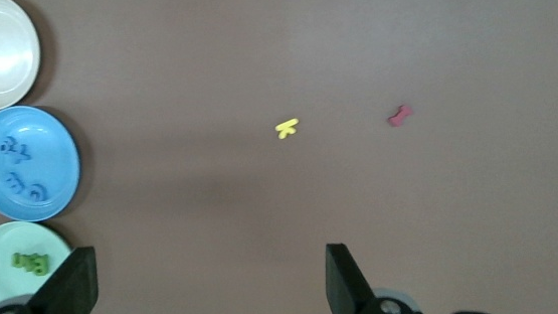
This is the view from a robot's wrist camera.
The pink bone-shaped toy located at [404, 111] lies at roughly 56.7 cm from the camera.
